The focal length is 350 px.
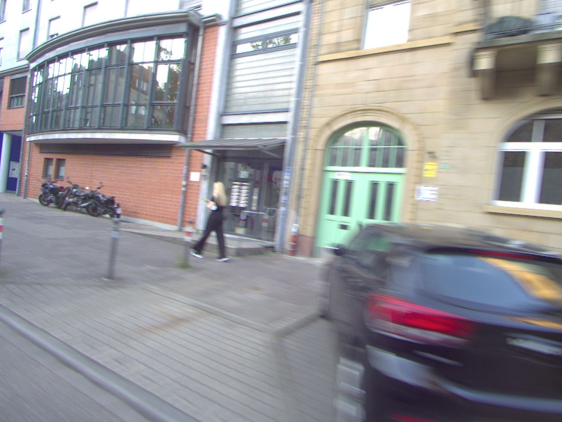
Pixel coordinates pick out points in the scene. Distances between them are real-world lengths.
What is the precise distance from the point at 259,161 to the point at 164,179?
428 cm

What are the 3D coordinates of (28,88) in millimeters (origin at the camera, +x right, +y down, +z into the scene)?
(-14180, -6579, 20393)

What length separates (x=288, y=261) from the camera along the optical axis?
8.75 m

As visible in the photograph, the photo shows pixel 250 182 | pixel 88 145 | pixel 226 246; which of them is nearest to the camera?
pixel 226 246

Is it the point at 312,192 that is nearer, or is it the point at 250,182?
the point at 312,192

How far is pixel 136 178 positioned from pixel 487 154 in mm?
12471

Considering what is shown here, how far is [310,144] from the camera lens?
9.83 meters

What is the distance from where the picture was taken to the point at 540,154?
6680 mm

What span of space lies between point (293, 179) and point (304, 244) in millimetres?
1852

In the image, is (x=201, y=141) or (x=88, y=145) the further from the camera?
(x=88, y=145)

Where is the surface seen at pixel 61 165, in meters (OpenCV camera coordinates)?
(-11.18, -2.22, 18.38)

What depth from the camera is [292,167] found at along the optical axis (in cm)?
1011

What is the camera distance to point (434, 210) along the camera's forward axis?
786 cm

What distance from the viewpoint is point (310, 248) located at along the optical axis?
9.62 meters

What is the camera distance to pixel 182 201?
1244 cm

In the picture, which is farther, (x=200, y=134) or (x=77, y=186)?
(x=77, y=186)

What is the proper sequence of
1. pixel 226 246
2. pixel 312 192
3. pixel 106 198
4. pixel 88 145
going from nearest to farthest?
pixel 226 246, pixel 312 192, pixel 106 198, pixel 88 145

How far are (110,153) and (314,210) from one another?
34.5ft

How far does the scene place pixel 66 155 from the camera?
17654 millimetres

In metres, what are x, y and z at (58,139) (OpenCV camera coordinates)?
(-10.03, -3.08, 16.23)

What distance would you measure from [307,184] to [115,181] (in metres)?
9.48

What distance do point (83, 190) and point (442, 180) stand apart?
15536 millimetres

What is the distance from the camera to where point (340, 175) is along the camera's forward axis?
31.2ft
